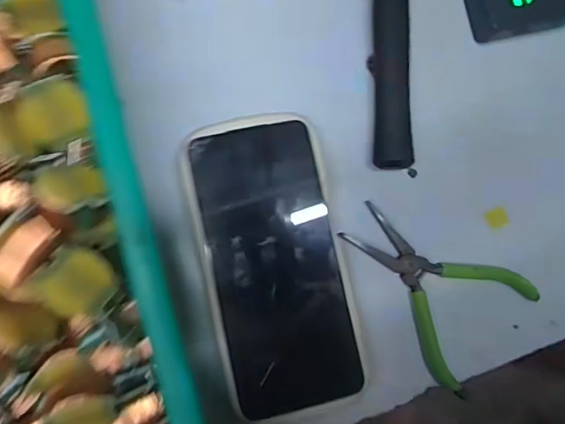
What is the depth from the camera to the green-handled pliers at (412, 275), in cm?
29.2
